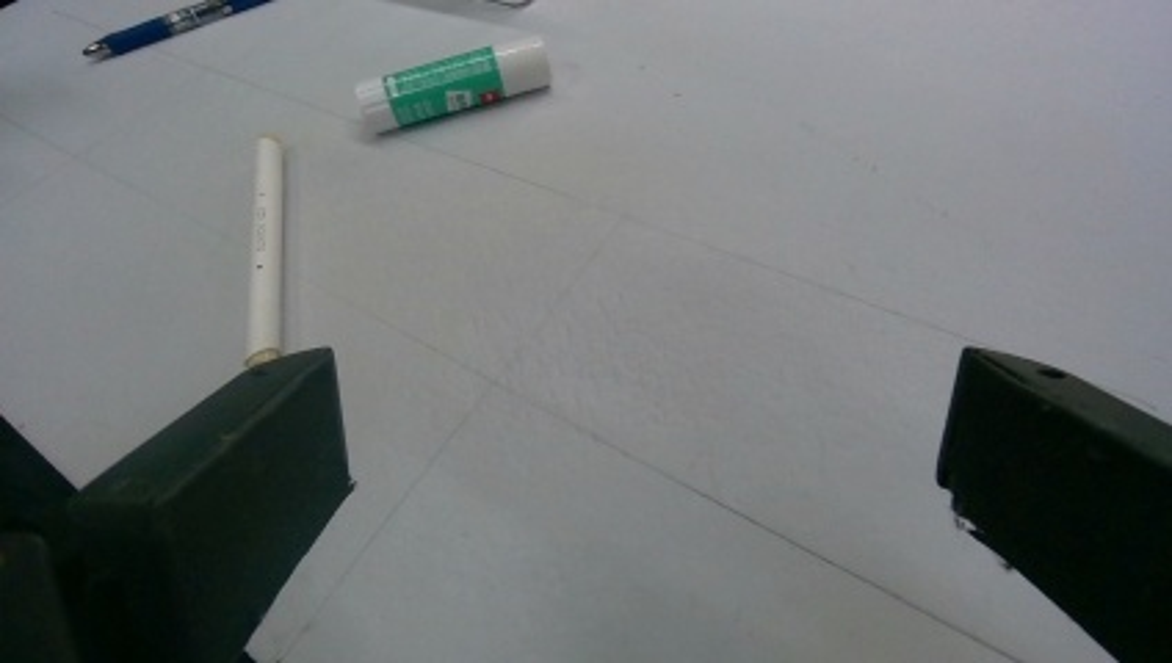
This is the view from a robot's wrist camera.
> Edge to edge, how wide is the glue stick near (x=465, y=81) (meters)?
Around 0.023 meters across.
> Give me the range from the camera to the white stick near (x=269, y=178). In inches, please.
The white stick near (x=269, y=178) sits about 11.2 inches away.
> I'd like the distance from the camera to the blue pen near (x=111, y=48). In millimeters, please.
It's 394 millimeters away.
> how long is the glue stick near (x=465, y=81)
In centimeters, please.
Somewhere around 9.5 centimeters.
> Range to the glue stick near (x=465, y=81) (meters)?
That's 0.295 meters.
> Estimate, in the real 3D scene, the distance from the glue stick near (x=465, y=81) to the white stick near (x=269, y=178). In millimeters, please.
Around 105 millimeters, point to point.
